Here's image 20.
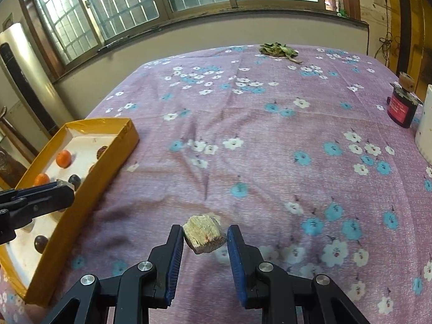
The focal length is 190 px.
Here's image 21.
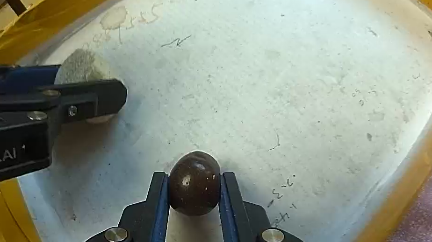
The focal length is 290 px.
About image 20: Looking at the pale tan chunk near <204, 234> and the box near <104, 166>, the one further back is the box.
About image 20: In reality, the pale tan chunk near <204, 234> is 2.4 cm wide.
